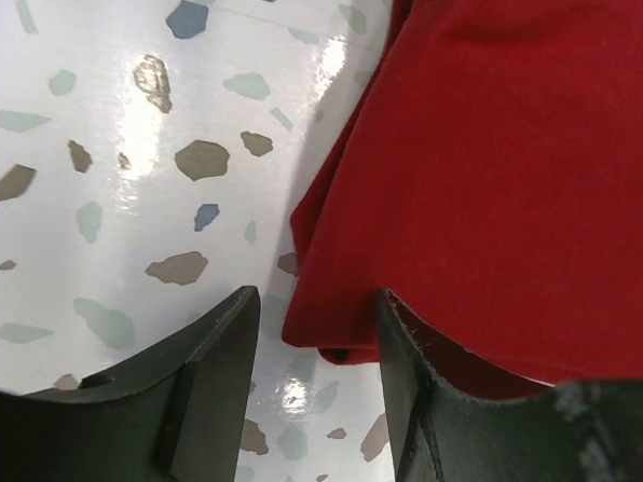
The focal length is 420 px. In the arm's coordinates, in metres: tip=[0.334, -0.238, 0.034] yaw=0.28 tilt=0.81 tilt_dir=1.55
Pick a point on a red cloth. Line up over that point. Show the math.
Red cloth: at (494, 186)
Going straight down, the gripper lands at: (315, 295)
Gap right in the image ≈ 0.075 m
Gap up in the image ≈ 0.040 m
Image right, in the arm's axes = (cos(yaw), sin(yaw)) = (cos(0.28), sin(0.28)) = (0.961, 0.276)
Image up, in the arm's axes = (-sin(yaw), cos(yaw)) = (-0.276, 0.961)
Move = gap right · image right + gap up · image up = 0.075 · (0.961, 0.276) + 0.040 · (-0.276, 0.961) = (0.061, 0.059) m
New position = tip + move = (0.334, -0.238) + (0.061, 0.059) = (0.395, -0.179) m
Length of the move = √(0.061² + 0.059²) = 0.085 m
Already lined up (within 0.02 m)? 0.085 ≥ 0.02, so no
